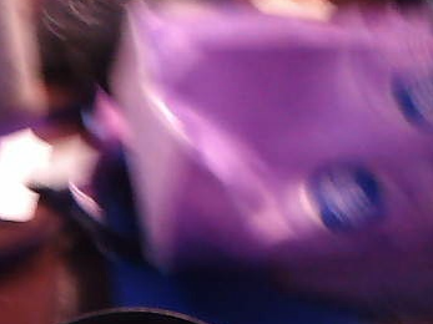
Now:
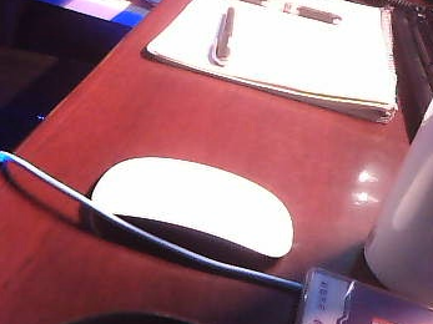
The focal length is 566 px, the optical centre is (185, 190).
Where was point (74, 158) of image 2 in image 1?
out of view
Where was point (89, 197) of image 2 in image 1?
out of view
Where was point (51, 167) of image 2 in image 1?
out of view
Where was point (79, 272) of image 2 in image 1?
out of view
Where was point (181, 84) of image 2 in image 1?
out of view
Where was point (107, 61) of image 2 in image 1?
out of view
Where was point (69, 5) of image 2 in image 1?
out of view
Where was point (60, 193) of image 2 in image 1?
out of view
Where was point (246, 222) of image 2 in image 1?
out of view
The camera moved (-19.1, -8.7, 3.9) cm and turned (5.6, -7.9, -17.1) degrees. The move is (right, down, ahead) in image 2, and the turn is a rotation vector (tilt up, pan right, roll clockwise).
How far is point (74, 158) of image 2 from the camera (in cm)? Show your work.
Match in image 1: out of view, so can't triangulate
Depth by eye ~ 35.4 cm
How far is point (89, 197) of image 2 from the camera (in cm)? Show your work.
Match in image 1: out of view, so can't triangulate
Depth by eye ~ 32.7 cm
